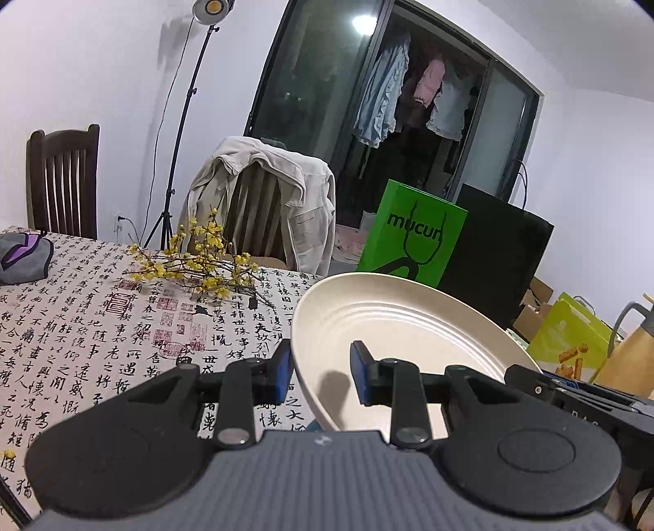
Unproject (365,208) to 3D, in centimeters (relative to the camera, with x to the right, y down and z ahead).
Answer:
(54.9, -85.1, 401.3)

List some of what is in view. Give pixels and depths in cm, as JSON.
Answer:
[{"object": "white tablecloth", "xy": [102, 335], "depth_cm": 34.8}]

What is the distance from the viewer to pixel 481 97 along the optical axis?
6.841 ft

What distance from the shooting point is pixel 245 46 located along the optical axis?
1.418 meters

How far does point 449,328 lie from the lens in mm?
239

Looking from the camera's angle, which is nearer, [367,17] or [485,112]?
[367,17]

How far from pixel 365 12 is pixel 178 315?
2288 mm

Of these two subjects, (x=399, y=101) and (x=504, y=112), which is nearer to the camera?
(x=504, y=112)

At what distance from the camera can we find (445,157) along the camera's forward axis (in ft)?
11.321

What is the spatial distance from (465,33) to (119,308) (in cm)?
275.3

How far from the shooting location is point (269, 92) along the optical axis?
1738mm

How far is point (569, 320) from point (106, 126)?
1.807 metres

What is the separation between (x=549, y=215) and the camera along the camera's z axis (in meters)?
2.302

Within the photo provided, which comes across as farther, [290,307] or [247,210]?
[247,210]

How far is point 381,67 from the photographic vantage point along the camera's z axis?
2.320 metres

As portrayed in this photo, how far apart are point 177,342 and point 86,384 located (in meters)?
0.157

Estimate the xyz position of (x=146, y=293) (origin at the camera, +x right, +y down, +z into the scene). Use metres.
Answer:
(-0.315, 0.037, 0.474)

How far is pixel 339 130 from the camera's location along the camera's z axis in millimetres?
1986
